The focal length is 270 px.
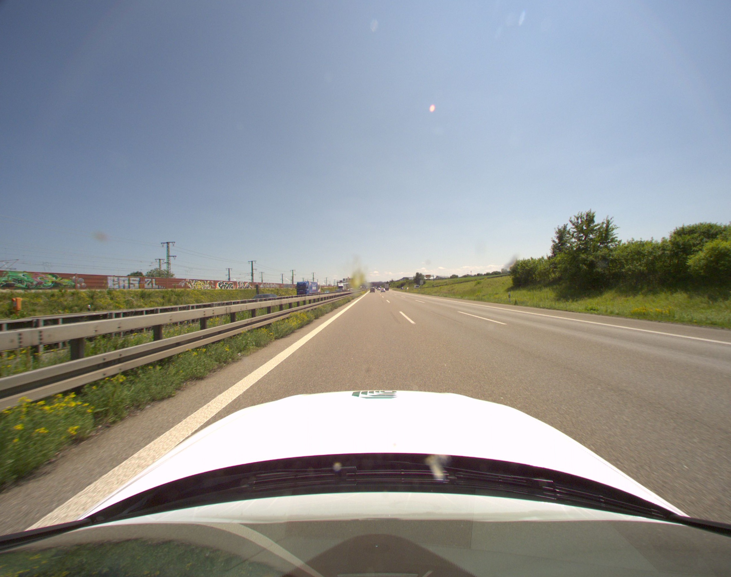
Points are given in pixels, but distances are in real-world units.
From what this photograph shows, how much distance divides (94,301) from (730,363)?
47.6 meters

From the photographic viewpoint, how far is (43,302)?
28465mm

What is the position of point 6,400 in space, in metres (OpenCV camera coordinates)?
(-3.41, 1.05, 2.56)

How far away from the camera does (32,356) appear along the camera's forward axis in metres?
4.51

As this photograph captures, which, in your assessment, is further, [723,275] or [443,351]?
[723,275]

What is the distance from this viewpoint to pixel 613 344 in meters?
7.07

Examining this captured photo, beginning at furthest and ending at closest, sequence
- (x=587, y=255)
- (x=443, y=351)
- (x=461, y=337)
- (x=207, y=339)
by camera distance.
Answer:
(x=587, y=255), (x=461, y=337), (x=443, y=351), (x=207, y=339)

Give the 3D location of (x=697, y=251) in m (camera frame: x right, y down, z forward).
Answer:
(22.19, -2.36, 18.61)

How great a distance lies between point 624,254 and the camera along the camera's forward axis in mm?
22888

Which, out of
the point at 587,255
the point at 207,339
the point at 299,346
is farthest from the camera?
the point at 587,255

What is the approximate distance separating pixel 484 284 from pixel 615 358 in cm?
5084

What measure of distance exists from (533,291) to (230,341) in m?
35.6

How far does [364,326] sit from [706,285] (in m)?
23.3

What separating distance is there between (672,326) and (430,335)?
9313 millimetres

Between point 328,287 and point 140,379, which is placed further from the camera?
point 328,287

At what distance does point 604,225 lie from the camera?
27583 mm

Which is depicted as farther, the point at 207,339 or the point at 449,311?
the point at 449,311

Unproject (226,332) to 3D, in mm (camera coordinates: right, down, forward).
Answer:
(-3407, 1077, 6485)

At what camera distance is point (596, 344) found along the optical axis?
7016 mm

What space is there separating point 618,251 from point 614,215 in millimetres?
5840

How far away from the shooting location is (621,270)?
2357 cm

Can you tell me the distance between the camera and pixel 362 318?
14004 mm

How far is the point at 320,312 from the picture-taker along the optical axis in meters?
15.7
